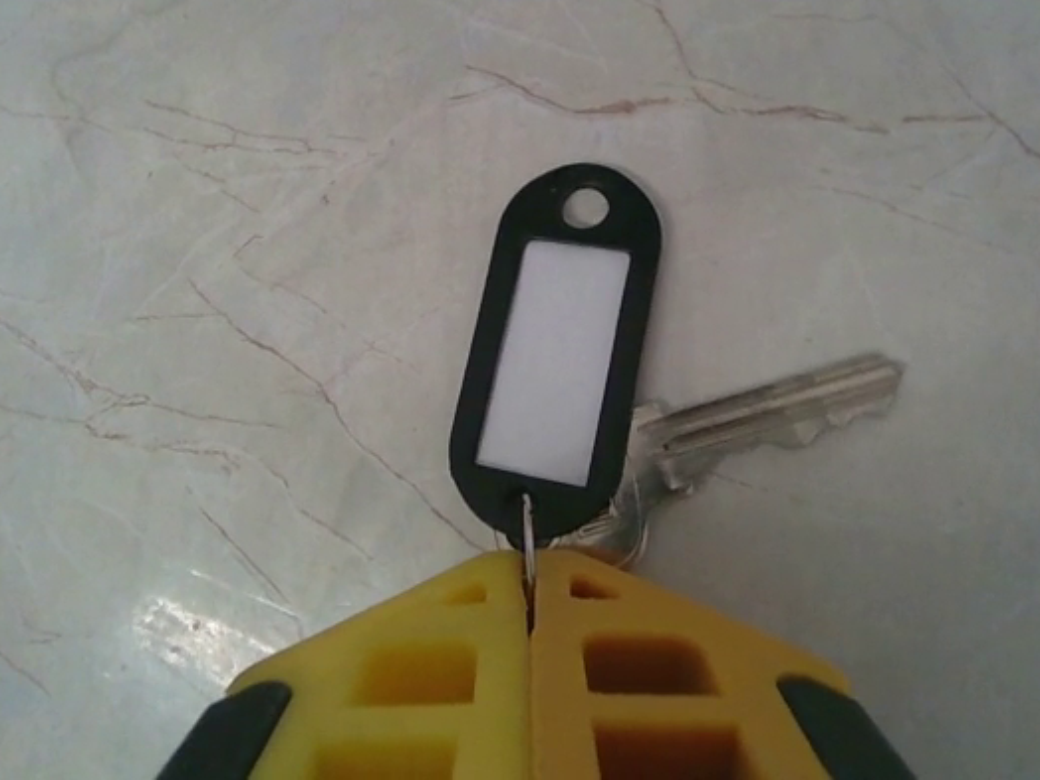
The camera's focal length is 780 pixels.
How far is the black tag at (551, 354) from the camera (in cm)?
10.3
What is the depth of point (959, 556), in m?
0.09
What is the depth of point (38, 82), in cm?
13.0
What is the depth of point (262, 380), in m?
0.11
